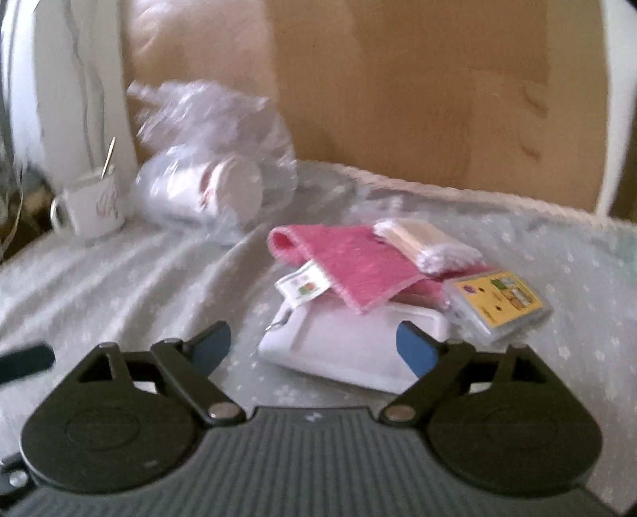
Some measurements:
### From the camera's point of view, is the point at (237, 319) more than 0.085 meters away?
yes

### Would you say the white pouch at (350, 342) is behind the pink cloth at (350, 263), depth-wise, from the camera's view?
no

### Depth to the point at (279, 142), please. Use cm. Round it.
I'd estimate 31 centimeters.

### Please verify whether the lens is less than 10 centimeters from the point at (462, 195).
no

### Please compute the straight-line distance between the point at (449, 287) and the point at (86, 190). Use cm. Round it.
About 40 centimeters.

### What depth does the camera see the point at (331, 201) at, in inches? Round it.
Estimated at 13 inches.

